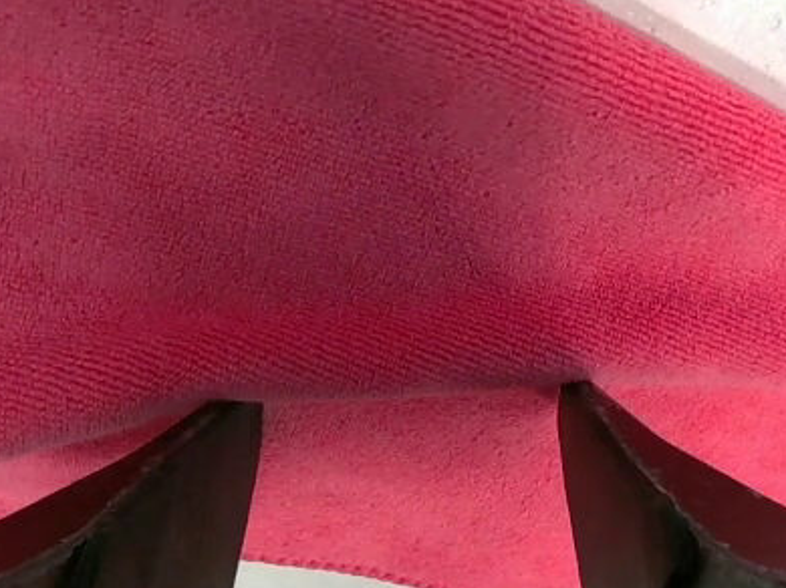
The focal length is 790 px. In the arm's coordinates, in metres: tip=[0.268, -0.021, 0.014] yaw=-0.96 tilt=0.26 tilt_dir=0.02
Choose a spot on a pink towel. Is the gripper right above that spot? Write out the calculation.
Pink towel: at (224, 131)
Going straight down, the gripper lands at: (411, 389)
Error right in the picture ≈ -0.025 m
Error up in the picture ≈ 0.054 m
Picture right, in the arm's axes = (cos(yaw), sin(yaw)) = (cos(-0.96), sin(-0.96)) = (0.574, -0.819)
Picture up, in the arm's axes = (-sin(yaw), cos(yaw)) = (0.819, 0.574)
Move = error right × picture right + error up × picture up = -0.025 × (0.574, -0.819) + 0.054 × (0.819, 0.574) = (0.030, 0.051) m
New position = tip + move = (0.268, -0.021) + (0.030, 0.051) = (0.298, 0.030) m
Length of the move = √(0.030² + 0.051²) = 0.059 m
Lined up (within 0.02 m)? 0.059 ≥ 0.02, so no
